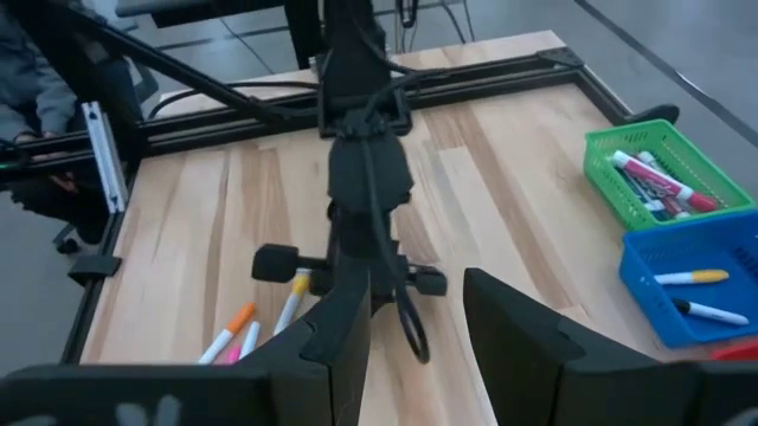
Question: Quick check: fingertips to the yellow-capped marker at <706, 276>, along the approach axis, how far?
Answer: About 25.5 centimeters

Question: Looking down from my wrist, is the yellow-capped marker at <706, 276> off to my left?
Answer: Nope

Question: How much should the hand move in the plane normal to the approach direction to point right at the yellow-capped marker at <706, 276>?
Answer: Right 32.9 centimeters, down 14.3 centimeters

